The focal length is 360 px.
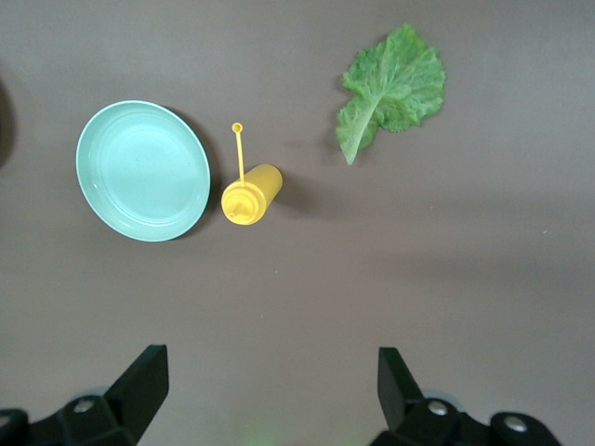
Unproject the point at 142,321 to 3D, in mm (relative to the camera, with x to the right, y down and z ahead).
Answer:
(-266, 163, 606)

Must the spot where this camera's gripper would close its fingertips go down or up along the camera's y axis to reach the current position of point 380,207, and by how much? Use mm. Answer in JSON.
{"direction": "up", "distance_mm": 83}

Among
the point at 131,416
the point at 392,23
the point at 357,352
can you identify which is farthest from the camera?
the point at 357,352

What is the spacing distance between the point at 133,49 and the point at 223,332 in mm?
440

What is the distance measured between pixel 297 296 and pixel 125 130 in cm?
34.9

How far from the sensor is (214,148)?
1.660 feet

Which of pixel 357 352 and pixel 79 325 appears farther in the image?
pixel 79 325

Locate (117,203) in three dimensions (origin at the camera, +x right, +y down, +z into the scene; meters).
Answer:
(-0.273, -0.032, 0.537)

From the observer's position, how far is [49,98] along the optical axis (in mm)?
514

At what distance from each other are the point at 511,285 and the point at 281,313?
1.124 ft

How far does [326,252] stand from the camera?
0.531m

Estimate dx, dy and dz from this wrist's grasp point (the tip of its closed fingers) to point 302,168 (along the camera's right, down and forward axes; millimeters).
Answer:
(15, -137, 336)

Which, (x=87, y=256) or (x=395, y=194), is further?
(x=87, y=256)

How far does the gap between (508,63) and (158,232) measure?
0.517 meters

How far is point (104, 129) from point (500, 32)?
0.529 metres

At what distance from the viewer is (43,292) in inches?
24.17

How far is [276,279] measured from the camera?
1.815 feet

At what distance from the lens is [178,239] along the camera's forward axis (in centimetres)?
55.4

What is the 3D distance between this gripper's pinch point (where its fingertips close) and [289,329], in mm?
427

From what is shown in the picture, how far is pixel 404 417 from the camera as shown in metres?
0.109

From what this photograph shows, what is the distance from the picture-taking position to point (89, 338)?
0.630m

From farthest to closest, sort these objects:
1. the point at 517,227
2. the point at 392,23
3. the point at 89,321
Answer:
the point at 89,321, the point at 517,227, the point at 392,23

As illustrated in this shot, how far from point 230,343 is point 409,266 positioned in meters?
0.317

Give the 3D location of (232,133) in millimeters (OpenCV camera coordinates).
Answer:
(-93, -126, 497)

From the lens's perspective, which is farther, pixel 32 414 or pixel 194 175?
pixel 32 414

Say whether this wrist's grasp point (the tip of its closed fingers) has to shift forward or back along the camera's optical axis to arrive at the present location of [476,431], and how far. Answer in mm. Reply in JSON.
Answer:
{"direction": "back", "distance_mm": 63}

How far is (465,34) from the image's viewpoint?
1.411 feet
